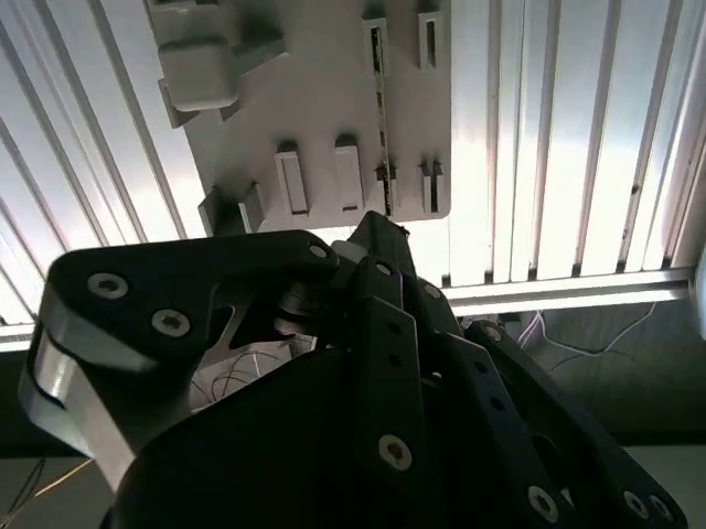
1. Tell me whether the point at (492, 282) is closer to the camera than the point at (106, 351). Format: JSON
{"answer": false}
2. I'm wondering how far the point at (102, 60) is from the point at (492, 282). [cm] Format: JSON
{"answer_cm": 37.7}
3. Depth estimate for the point at (346, 87), please. [cm] Format: JSON
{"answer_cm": 32.1}
